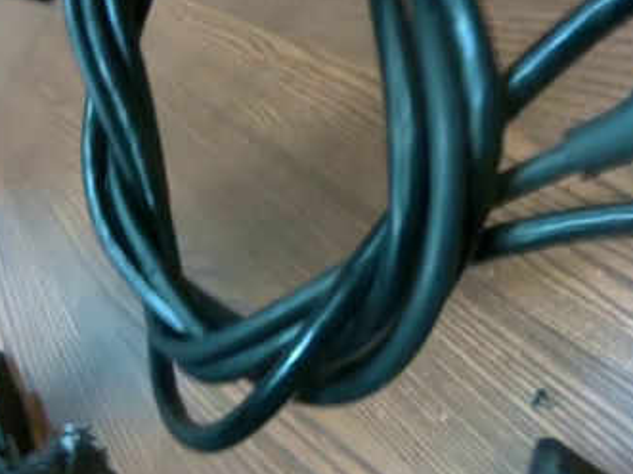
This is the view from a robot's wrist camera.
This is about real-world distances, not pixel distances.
| pixel (136, 2) to pixel (119, 132) dist | 1.1 inches |
| range to pixel (136, 2) | 4.9 inches |
| pixel (356, 230) range from camera | 13.9 inches |
